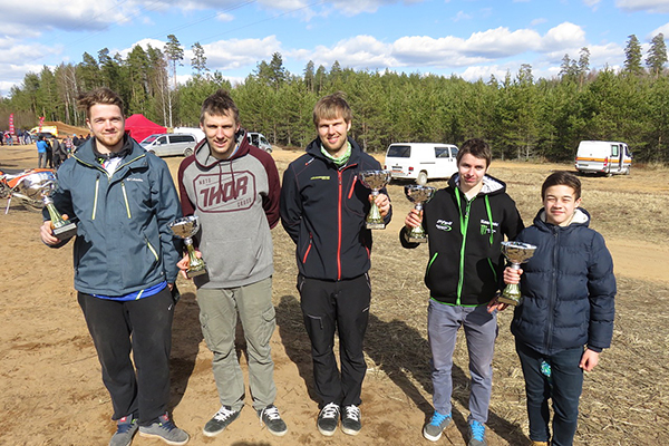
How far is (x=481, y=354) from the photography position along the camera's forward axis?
2.85 meters

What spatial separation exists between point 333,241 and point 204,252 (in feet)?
2.94

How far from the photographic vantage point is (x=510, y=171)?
23.4 metres

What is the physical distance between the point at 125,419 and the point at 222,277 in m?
1.19

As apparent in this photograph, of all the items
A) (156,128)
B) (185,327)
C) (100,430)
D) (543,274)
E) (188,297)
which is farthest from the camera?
(156,128)

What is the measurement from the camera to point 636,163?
26.9m

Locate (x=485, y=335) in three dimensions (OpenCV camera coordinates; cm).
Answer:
(102, 76, 282)

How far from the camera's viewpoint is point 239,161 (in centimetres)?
289

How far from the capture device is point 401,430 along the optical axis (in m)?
3.10

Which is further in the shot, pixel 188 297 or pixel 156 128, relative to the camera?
pixel 156 128

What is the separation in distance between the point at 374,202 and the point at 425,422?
178 centimetres

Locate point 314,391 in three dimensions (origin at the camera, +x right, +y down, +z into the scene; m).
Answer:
(-0.17, 1.45, 3.59)

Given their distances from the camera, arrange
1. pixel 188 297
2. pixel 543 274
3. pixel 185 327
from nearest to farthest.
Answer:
pixel 543 274, pixel 185 327, pixel 188 297

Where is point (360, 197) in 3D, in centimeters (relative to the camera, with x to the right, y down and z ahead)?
(19, -18, 295)

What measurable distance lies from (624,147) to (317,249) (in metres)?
24.5

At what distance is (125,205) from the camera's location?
8.46ft

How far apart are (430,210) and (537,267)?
0.78 metres

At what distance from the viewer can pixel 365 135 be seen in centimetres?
3853

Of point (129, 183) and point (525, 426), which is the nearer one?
point (129, 183)

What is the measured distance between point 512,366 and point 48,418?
4.00 metres

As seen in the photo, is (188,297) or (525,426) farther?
(188,297)

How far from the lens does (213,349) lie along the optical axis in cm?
300

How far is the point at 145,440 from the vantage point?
114 inches
